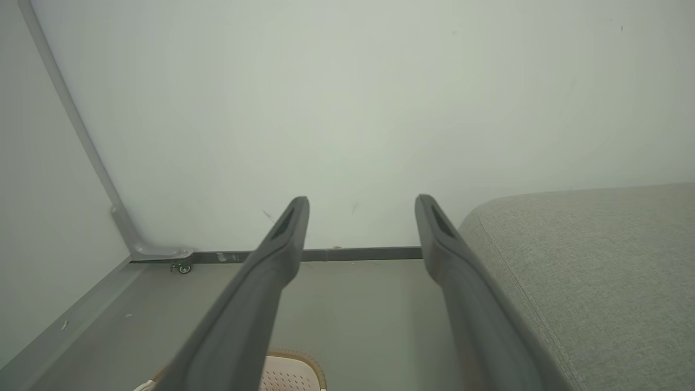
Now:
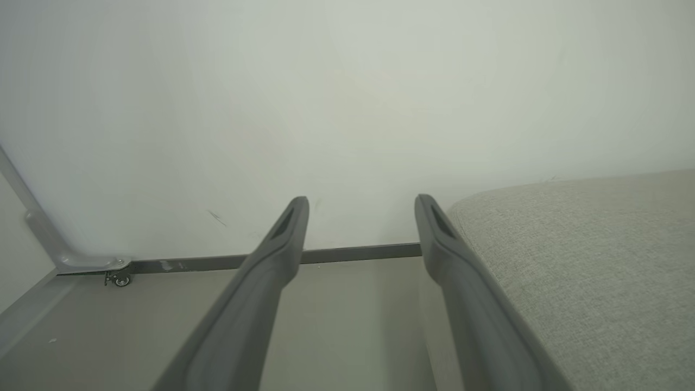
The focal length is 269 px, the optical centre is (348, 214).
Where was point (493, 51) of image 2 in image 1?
[514, 80]
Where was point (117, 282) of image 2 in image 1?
[180, 269]
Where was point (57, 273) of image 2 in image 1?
[131, 260]
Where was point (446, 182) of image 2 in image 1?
[470, 191]
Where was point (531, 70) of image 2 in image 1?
[548, 95]
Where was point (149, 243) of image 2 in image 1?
[209, 237]
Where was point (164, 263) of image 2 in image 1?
[220, 254]
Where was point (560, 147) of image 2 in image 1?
[576, 162]
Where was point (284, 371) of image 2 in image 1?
[325, 347]
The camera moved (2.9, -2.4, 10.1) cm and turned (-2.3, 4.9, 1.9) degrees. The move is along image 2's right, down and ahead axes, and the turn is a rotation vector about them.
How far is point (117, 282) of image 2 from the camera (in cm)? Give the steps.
Same point in image 1: (180, 269)
Lens distortion: too large to triangulate
Depth ≈ 75.4 cm
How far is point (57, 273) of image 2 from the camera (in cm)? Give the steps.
Same point in image 1: (131, 260)
Lens distortion: too large to triangulate
Depth ≈ 72.0 cm
